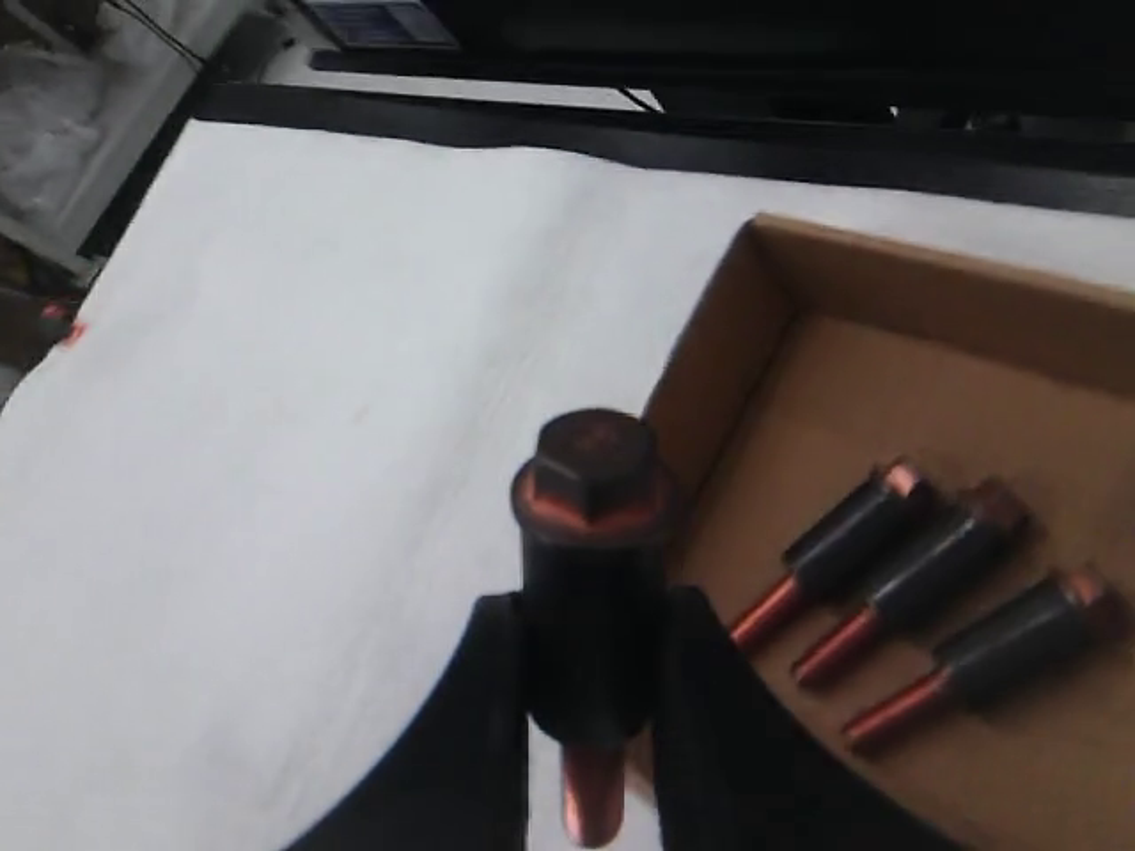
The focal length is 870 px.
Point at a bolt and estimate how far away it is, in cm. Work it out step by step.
Position in the image: (596, 456)
Endpoints: (532, 465), (657, 465)
Apparent size = 657 − 532 = 125 px
True size ≈ 1.4 cm
Depth = focal length × true size ÷ apparent size = 870 × 1.4 ÷ 125 = 9.7 cm
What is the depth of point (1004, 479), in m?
0.245
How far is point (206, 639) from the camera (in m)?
0.389
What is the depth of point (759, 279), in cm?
27.9
